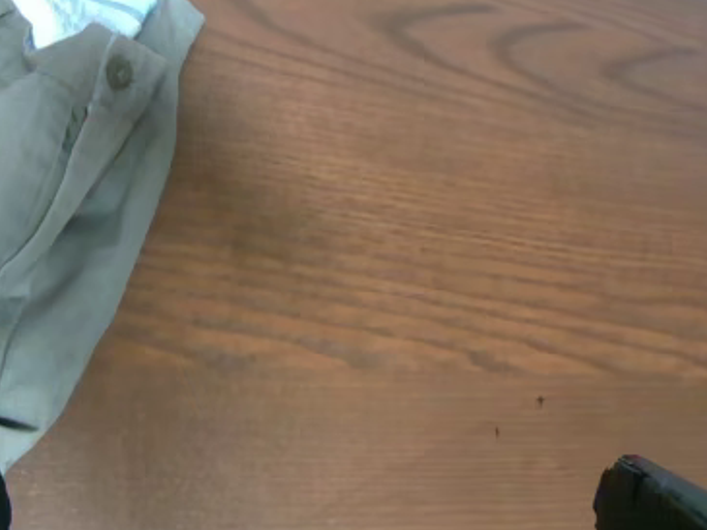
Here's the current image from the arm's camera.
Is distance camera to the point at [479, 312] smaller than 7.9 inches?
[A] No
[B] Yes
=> [A]
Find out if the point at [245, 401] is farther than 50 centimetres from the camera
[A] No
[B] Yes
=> [A]
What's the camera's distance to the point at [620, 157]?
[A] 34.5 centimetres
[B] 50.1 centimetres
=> [B]
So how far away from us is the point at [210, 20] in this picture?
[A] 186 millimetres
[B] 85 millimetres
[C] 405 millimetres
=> [C]
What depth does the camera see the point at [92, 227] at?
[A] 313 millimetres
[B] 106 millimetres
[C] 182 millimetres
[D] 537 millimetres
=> [A]
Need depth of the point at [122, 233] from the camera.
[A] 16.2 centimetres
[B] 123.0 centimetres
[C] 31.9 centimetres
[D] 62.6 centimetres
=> [C]
